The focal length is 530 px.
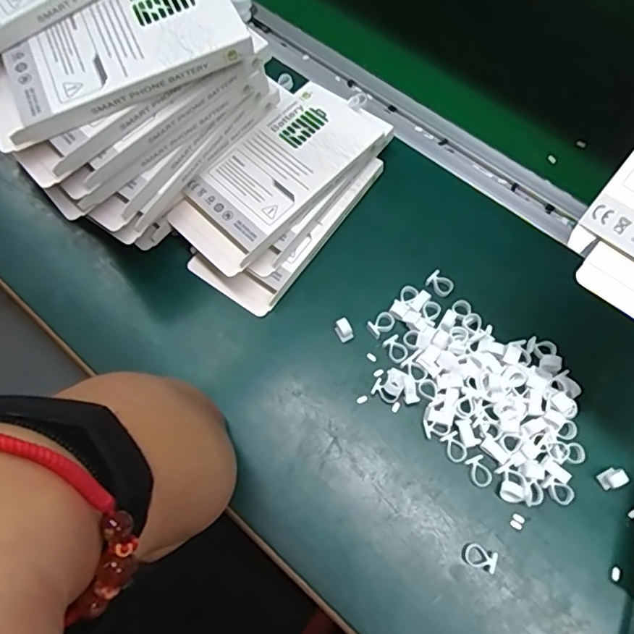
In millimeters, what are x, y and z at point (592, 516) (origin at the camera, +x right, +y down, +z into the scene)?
(167, 121, 321)

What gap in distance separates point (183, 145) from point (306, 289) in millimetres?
128

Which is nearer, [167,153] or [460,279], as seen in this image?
[167,153]

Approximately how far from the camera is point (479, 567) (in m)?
0.315

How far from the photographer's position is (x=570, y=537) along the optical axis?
318mm

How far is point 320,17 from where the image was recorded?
0.651m

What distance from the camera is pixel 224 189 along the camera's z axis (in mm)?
370

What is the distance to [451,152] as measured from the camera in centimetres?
43.0

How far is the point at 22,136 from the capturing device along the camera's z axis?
0.281 metres

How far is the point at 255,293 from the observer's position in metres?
0.383

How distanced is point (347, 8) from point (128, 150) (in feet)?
1.611

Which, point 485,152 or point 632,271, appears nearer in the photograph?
point 632,271

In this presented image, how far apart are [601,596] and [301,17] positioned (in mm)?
637

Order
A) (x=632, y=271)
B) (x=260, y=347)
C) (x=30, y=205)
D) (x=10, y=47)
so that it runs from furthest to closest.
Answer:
(x=30, y=205) → (x=260, y=347) → (x=10, y=47) → (x=632, y=271)

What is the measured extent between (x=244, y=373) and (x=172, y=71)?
19.3 centimetres

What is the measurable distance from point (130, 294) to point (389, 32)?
57.2 centimetres

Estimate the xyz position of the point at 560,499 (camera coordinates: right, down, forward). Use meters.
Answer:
(0.149, 0.112, 0.323)

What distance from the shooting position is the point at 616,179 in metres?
0.230

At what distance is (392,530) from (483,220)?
0.228 meters

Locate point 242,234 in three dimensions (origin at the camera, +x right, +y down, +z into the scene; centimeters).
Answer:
(-5.0, -5.5, 35.6)

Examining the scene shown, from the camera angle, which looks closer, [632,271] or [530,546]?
[632,271]

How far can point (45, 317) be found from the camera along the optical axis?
0.388m

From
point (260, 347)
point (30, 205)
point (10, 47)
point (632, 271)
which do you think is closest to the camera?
point (632, 271)
